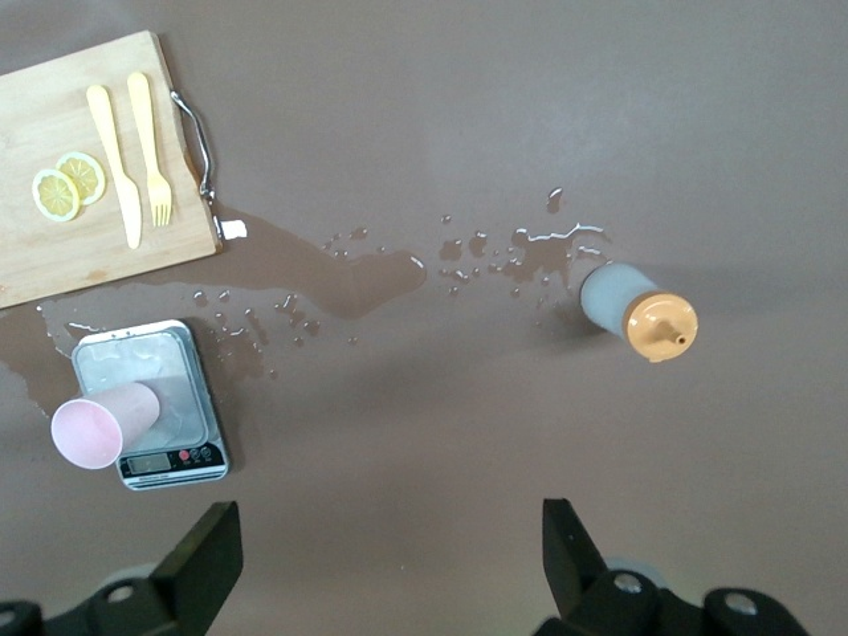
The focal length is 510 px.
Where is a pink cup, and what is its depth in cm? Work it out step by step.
Location: (96, 427)
Opposite edges: (97, 392), (116, 457)
Apparent size = √((116 − 97)² + (457 − 392)²) = 68 px
Real size ≈ 7.0 cm
Depth = focal length × real size ÷ apparent size = 510 × 7.0 ÷ 68 = 52.5 cm
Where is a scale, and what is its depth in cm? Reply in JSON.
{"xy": [180, 451], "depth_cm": 62.1}
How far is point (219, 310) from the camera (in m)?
0.61
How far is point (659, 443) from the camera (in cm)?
58.2
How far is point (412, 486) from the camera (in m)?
0.63
